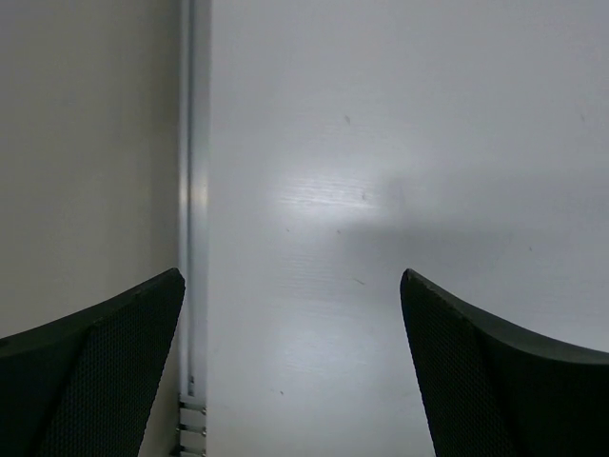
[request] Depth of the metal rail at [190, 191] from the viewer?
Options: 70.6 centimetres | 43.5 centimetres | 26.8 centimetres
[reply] 43.5 centimetres
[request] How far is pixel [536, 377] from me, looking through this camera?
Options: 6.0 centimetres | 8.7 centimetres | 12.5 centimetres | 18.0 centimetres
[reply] 6.0 centimetres
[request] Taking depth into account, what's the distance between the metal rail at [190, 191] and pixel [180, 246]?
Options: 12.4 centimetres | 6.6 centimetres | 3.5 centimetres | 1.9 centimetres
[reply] 6.6 centimetres
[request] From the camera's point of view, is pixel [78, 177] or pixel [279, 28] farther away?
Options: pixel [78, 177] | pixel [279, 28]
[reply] pixel [279, 28]
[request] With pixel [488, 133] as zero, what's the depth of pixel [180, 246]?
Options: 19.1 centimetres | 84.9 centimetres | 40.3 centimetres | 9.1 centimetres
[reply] 9.1 centimetres
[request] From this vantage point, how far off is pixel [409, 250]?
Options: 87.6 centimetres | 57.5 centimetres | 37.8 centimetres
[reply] 37.8 centimetres
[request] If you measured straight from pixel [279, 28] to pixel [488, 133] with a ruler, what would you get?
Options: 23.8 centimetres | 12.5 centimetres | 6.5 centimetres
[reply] 23.8 centimetres
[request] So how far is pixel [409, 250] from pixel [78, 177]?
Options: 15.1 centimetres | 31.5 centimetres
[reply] 31.5 centimetres
